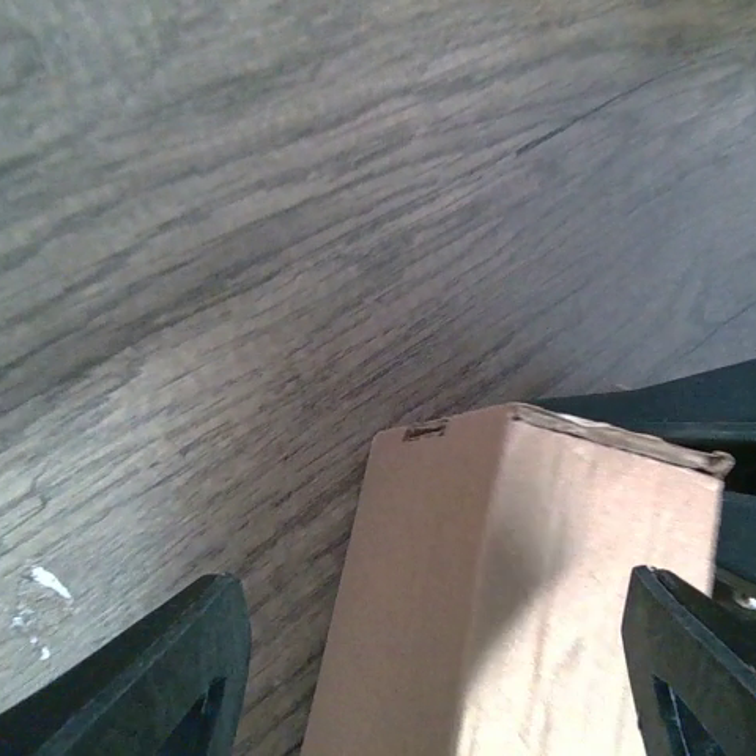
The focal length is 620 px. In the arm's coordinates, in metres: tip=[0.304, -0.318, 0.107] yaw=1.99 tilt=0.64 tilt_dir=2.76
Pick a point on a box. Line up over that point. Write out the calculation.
Box: pixel (509, 518)
Where the gripper would land: (284, 503)
Error right in the image: about 0.015 m
Error up in the image: about 0.011 m (as if seen from straight overhead; perspective puts the point's pixel below the landing spot)
Image right, in the arm's axes = (cos(yaw), sin(yaw)) = (cos(1.99), sin(1.99)) = (-0.407, 0.913)
Image up, in the arm's axes = (-sin(yaw), cos(yaw)) = (-0.913, -0.407)
Move = error right * image right + error up * image up = 0.015 * (-0.407, 0.913) + 0.011 * (-0.913, -0.407) = (-0.016, 0.009) m
Target = tip + move = (0.304, -0.318) + (-0.016, 0.009) = (0.288, -0.309) m
Distance to move = sqrt((-0.016)^2 + 0.009^2) = 0.018 m
Lined up before moving (within 0.02 m)? 0.018 < 0.02, so yes
